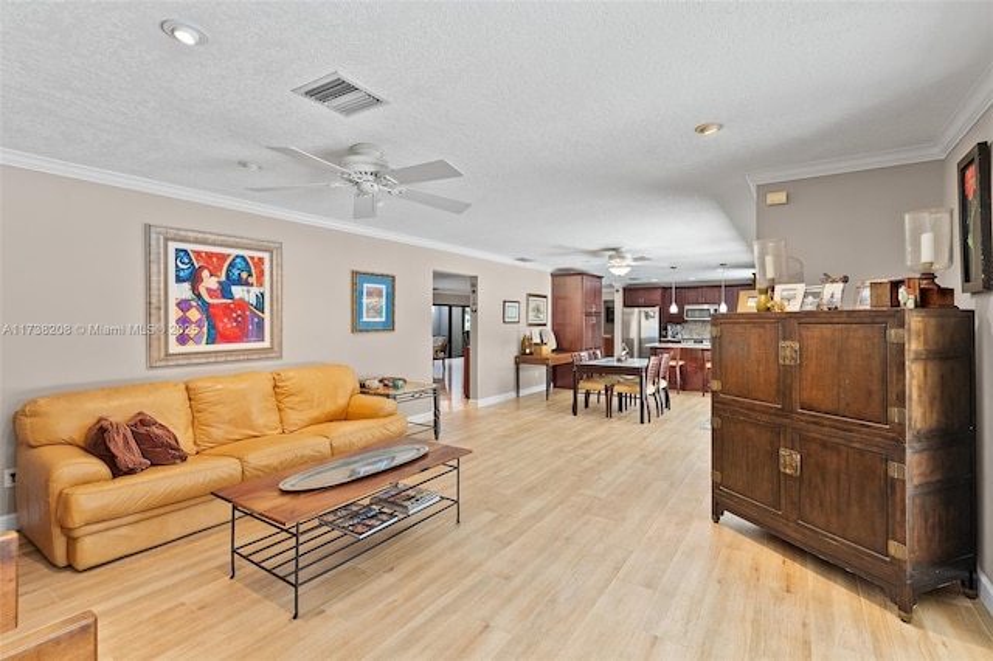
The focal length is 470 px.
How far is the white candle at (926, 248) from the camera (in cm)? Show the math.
Edge pixels: (927, 231), (927, 264)
Actual span ≈ 15.6 cm
Apparent span = 264 - 231 = 33 px
Distance from the camera = focal length * actual span / apparent span = 470 * 15.6 / 33 = 222.2 cm
